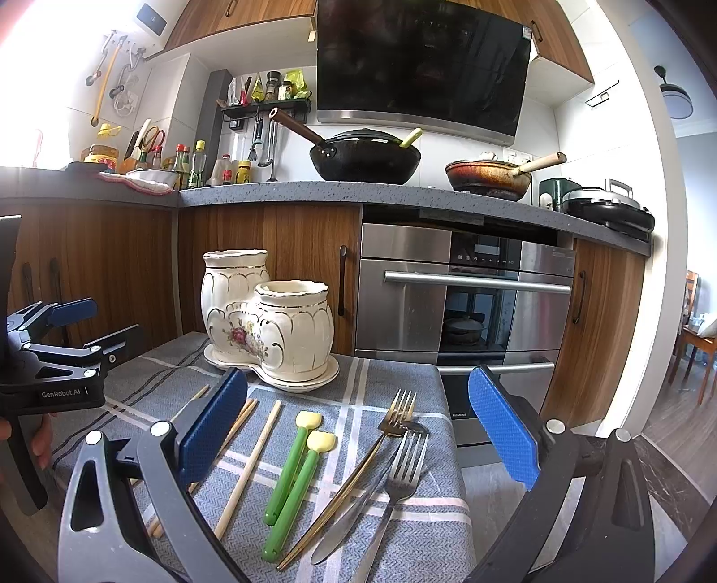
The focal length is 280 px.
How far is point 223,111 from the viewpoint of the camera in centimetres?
92.6

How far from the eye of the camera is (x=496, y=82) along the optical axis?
78.8 centimetres

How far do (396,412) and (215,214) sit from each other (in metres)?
0.581

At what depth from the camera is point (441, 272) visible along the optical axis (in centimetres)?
59.4

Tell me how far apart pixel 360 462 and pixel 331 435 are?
0.144 feet

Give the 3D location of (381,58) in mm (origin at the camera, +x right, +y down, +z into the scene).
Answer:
(102, -926, 788)

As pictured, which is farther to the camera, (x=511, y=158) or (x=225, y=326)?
(x=511, y=158)

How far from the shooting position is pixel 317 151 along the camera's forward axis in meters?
0.740

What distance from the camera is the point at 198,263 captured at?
604 millimetres

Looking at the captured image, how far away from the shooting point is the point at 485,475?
66.9cm

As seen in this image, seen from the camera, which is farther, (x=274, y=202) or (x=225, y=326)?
(x=274, y=202)

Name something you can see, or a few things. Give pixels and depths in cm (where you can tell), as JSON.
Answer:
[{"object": "silver fork", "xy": [399, 485], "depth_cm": 16.7}, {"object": "gold fork", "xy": [359, 471], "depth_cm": 18.0}, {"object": "knife", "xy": [344, 525], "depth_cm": 13.0}, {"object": "grey plaid cloth", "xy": [403, 538]}, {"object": "black wok", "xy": [363, 157], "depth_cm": 70.6}, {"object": "steel oven", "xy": [466, 296], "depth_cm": 60.4}]

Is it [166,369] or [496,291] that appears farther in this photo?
[496,291]

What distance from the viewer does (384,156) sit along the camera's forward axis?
712mm

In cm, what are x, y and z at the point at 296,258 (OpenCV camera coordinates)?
(-12.8, -7.9, 59.7)

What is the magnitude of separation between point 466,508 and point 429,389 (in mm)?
176

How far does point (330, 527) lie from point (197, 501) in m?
0.094

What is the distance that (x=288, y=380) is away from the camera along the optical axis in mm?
282
